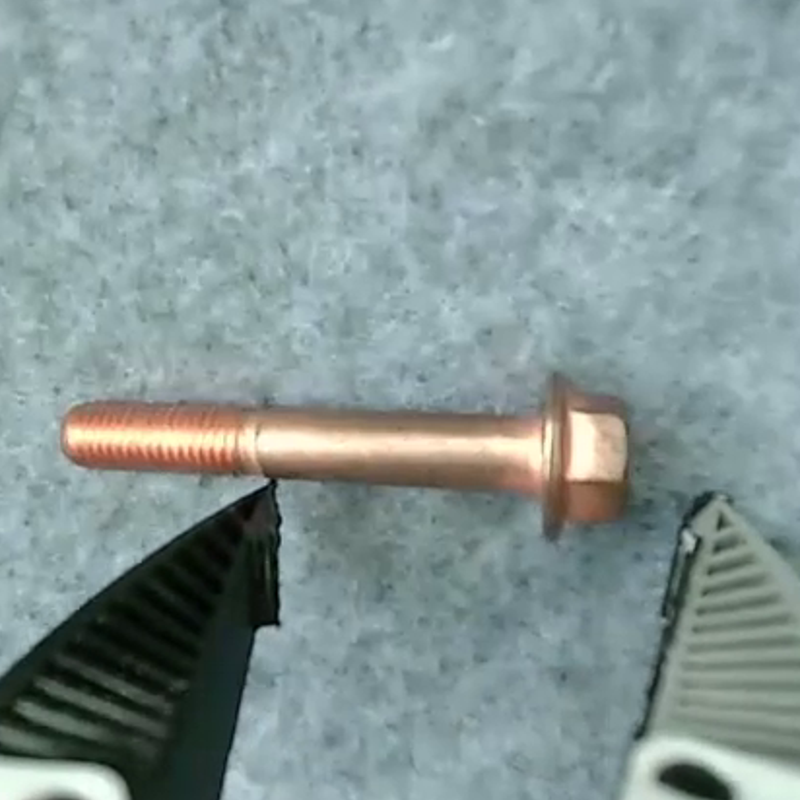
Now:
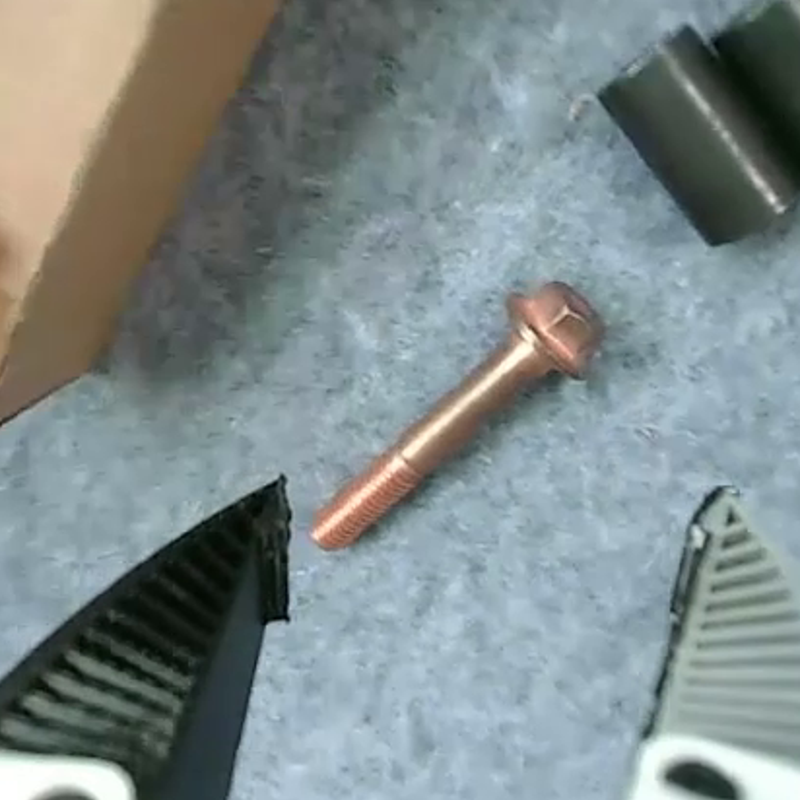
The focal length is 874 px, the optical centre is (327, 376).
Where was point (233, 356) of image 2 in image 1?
out of view
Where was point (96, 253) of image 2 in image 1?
out of view
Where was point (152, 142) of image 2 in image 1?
out of view
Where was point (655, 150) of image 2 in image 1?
out of view
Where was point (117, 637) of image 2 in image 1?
on the gripper
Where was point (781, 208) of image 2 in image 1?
out of view
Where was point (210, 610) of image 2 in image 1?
on the gripper
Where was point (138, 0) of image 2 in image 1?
out of view
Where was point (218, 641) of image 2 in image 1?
on the gripper
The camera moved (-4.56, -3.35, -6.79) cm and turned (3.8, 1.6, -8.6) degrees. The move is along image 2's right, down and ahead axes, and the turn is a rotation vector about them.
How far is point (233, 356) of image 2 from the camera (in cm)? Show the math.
Match in image 1: out of view, so can't triangulate
Depth ≈ 18.7 cm
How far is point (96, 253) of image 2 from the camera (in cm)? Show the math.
Match in image 1: out of view, so can't triangulate
Depth ≈ 15.4 cm
